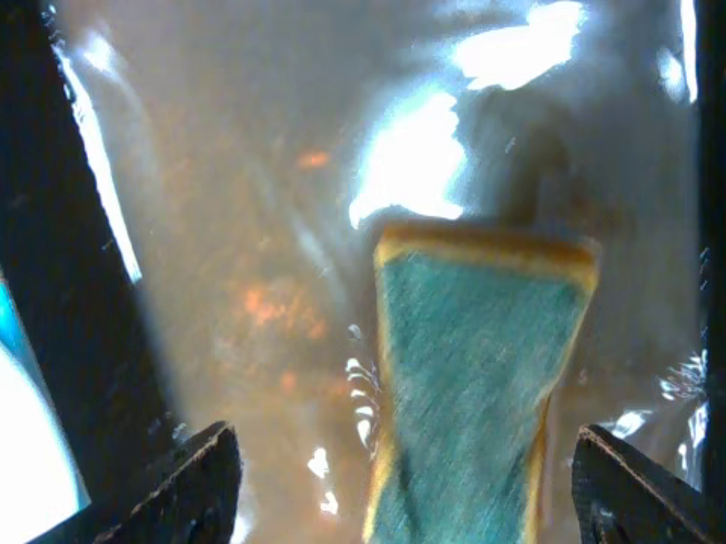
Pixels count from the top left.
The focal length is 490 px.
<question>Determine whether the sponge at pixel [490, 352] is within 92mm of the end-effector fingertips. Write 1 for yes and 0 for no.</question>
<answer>1</answer>
